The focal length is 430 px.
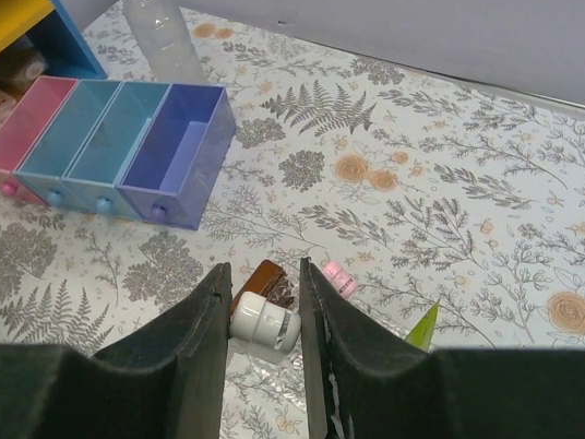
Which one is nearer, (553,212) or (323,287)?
(323,287)

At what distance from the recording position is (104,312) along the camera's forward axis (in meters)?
0.47

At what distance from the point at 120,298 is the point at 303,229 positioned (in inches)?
8.70

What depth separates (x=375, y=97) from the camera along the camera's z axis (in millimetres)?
573

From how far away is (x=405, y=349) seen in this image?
77 mm

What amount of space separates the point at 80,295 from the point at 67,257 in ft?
0.20

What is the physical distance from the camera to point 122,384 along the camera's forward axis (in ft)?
0.14

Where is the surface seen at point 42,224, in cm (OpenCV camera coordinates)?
(-33.1, 0.7, 54.7)

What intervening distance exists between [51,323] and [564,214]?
56.6cm

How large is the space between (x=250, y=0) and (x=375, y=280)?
1.650 feet

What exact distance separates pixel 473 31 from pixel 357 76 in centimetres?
15.1

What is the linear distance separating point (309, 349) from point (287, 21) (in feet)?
2.19

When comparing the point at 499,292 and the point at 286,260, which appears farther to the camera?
the point at 286,260

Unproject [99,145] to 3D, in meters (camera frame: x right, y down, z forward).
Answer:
(-0.243, -0.093, 0.527)

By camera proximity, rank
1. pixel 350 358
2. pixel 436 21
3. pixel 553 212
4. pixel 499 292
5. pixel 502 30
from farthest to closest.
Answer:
pixel 436 21, pixel 502 30, pixel 553 212, pixel 499 292, pixel 350 358

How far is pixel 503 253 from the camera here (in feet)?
1.44

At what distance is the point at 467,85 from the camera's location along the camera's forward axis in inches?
22.22

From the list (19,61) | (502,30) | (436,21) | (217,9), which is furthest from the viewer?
(217,9)

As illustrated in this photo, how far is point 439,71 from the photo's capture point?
0.60 meters

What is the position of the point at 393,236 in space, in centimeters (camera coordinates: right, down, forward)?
(10.8, 1.8, 46.6)

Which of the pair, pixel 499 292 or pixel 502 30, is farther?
pixel 502 30

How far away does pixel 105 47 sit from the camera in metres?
0.73

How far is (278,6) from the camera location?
66.1 centimetres
